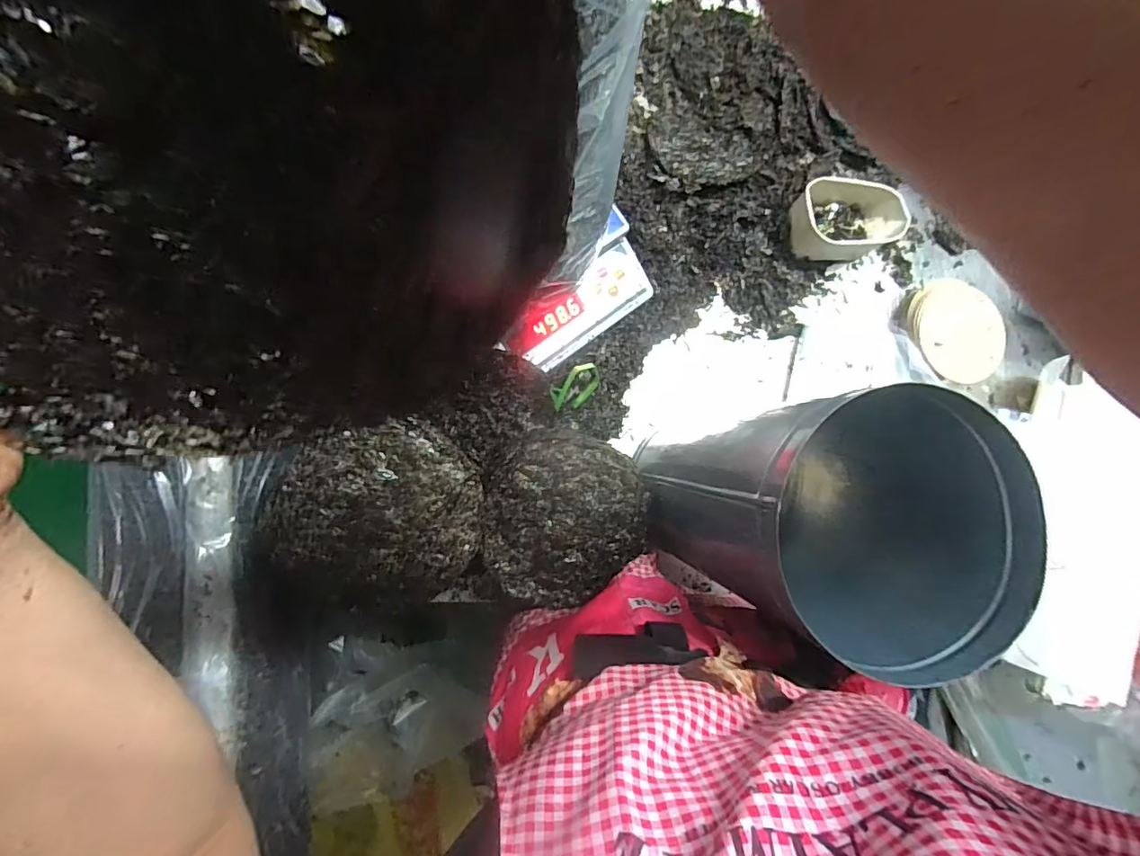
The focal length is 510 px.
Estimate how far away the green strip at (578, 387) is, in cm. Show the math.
Edge pixels: (554, 407), (597, 367)
Physical span ≈ 8.6 cm
Span in pixels = √((597 - 554)² + (407 - 367)²) = 59 px
Distance from the camera = focal length · physical span / span in pixels = 510 · 8.6 / 59 = 74.3 cm
